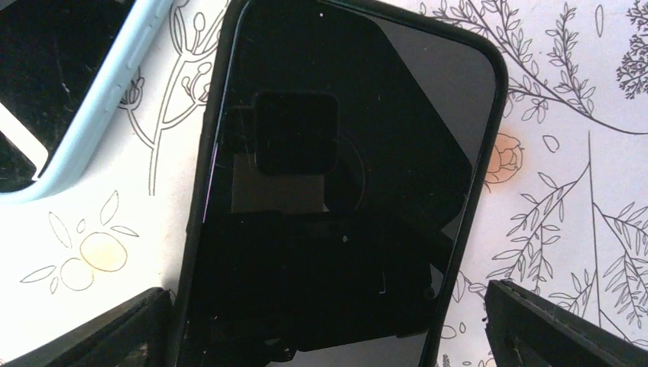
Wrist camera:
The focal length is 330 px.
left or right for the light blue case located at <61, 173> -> Left
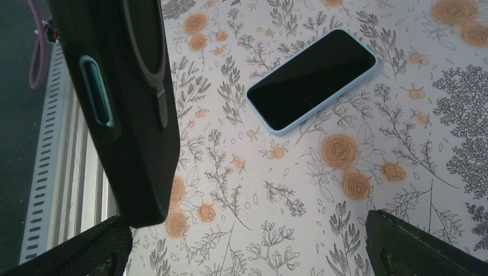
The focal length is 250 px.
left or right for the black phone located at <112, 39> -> Left
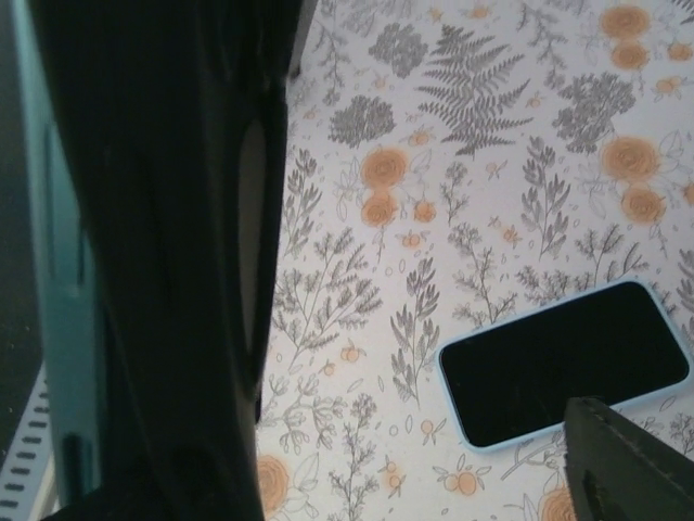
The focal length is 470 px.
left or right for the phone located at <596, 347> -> Right
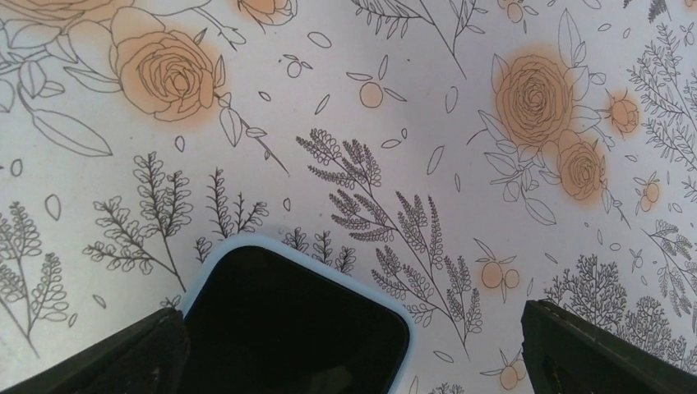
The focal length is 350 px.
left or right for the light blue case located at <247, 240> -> Left
